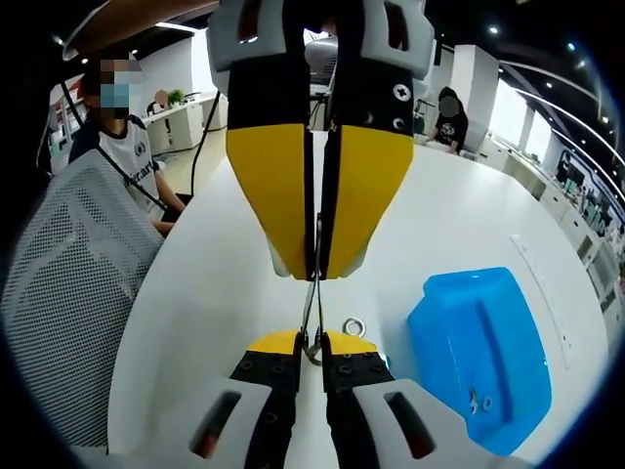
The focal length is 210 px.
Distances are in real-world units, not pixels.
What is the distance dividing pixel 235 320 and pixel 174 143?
3.545 meters

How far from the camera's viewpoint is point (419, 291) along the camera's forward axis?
0.185 metres

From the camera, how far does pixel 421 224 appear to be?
0.264 m

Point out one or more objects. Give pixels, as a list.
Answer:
- blue container [508, 332]
- mesh chair [73, 283]

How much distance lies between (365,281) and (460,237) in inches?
7.08

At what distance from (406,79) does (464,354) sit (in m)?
0.207

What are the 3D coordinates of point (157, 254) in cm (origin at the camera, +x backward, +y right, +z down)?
(-19.5, -18.8, 1.9)

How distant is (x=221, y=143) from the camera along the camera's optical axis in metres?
2.677

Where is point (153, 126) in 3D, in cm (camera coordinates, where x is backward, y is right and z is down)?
(-226.2, -268.0, -187.3)

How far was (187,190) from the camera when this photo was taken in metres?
1.677

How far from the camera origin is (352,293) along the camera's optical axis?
7.16 inches

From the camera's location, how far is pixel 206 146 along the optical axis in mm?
2615

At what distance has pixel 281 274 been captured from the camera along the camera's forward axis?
0.216 ft

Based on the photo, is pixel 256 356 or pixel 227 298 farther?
pixel 227 298

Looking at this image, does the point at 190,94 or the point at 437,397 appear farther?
the point at 190,94

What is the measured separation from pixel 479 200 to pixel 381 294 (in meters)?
0.373

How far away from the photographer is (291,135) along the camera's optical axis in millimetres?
46

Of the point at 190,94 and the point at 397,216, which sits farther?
the point at 190,94
